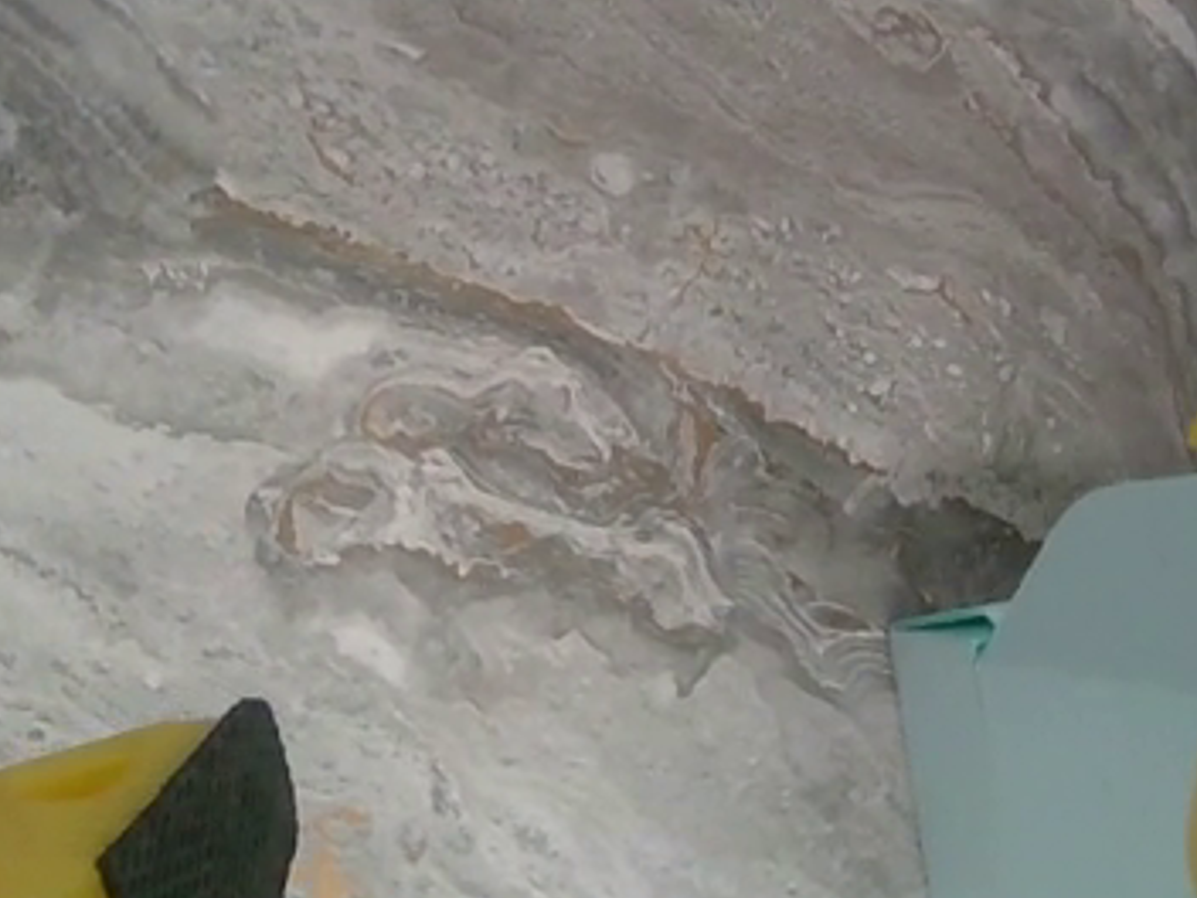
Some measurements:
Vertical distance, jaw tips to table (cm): 18.9
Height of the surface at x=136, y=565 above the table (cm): 0.0
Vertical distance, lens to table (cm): 27.8
